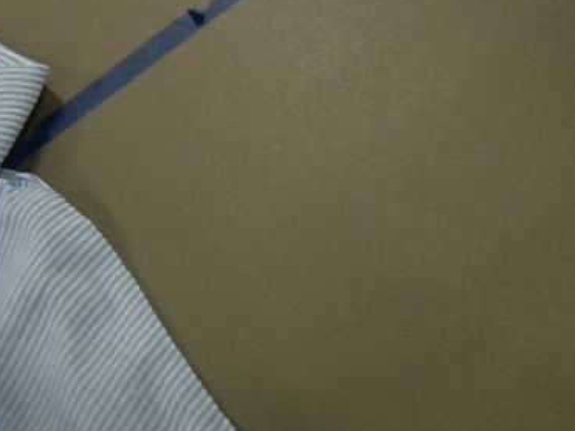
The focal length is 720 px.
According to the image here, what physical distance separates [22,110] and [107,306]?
76mm

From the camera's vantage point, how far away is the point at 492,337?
0.179 metres

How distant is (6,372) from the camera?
19.8 cm

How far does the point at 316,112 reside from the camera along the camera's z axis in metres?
0.218

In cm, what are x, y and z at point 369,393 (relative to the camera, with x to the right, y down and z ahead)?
(2.1, 4.5, 18.1)

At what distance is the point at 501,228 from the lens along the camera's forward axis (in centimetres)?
18.9

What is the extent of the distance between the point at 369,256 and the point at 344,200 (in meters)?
0.018

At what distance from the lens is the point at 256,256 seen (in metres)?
0.203

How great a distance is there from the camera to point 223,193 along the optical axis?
214mm

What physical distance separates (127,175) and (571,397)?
5.52 inches

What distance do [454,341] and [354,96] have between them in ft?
0.262

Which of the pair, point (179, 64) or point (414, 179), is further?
point (179, 64)

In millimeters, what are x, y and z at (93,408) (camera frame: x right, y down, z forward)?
(-52, 52, 189)

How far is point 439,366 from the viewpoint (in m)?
0.180

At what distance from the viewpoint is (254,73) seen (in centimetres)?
22.9

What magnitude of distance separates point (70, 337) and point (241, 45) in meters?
0.107

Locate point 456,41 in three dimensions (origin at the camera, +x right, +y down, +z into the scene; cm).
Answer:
(5.0, -5.2, 21.7)

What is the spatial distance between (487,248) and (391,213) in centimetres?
2.7

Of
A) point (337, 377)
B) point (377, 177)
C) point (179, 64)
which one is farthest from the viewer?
point (179, 64)

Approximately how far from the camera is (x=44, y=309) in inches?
7.92

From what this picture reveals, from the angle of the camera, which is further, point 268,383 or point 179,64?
point 179,64

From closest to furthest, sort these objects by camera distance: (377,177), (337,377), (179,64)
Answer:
(337,377), (377,177), (179,64)

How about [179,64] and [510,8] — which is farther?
[179,64]
